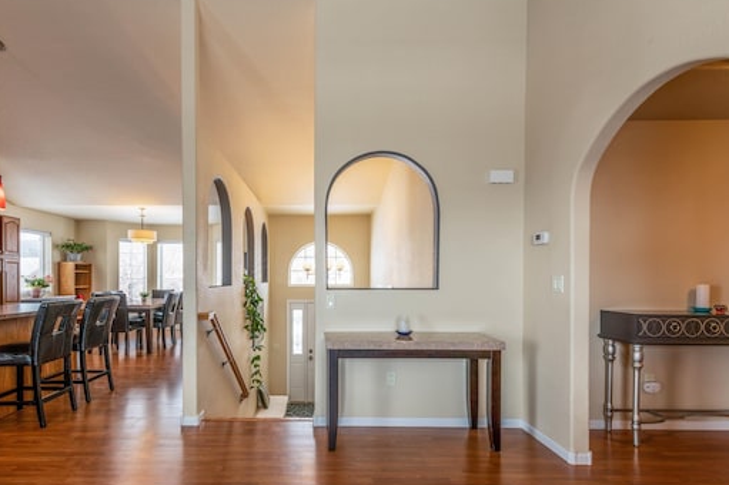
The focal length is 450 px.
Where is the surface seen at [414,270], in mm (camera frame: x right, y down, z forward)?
(504, 294, 4632)

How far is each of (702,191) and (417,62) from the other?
2403 millimetres

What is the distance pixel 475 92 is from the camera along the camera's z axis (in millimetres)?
3629

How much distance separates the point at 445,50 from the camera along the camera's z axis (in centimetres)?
361

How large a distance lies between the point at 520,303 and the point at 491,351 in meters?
0.69

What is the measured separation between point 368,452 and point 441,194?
6.51 feet

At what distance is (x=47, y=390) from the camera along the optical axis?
3.70 metres

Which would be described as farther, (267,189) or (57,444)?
(267,189)

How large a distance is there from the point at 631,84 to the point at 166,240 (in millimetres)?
10055

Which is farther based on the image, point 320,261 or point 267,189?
point 267,189

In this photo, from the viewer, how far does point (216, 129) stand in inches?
177

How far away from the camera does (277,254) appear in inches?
349

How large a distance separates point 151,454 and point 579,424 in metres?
2.79

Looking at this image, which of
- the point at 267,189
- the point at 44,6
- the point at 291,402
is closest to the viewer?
the point at 44,6

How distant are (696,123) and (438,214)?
6.78ft

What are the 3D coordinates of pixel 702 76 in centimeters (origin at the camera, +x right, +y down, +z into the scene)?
(220, -108, 311)

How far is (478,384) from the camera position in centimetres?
345

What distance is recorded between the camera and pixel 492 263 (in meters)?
3.61

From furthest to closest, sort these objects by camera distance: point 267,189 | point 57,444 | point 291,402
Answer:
point 291,402 → point 267,189 → point 57,444

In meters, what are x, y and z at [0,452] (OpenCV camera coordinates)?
(-2.43, 1.40, 2.77)

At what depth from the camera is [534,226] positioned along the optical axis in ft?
11.3

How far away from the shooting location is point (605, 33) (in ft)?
8.96

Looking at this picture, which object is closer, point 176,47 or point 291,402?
point 176,47
